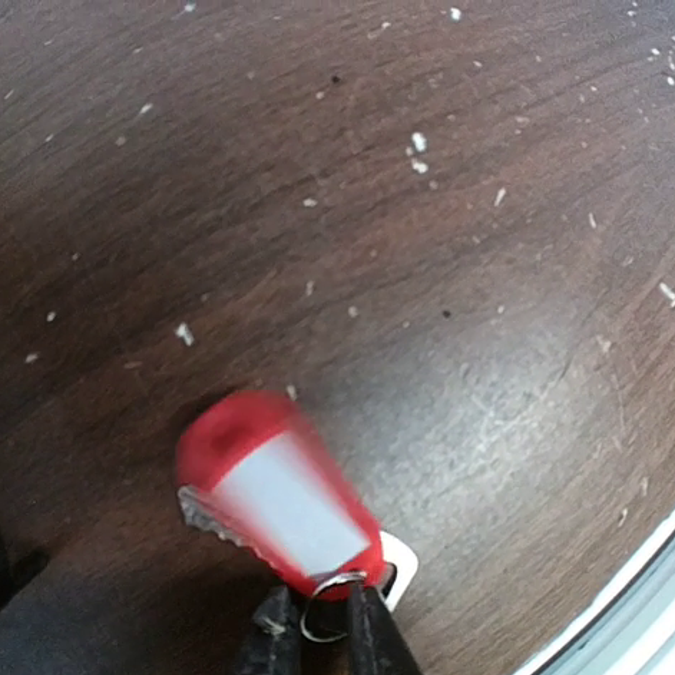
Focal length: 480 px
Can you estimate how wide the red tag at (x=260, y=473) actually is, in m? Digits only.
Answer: 0.026
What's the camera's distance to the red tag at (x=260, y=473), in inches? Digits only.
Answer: 3.4
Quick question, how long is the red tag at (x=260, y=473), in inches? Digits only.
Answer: 1.6
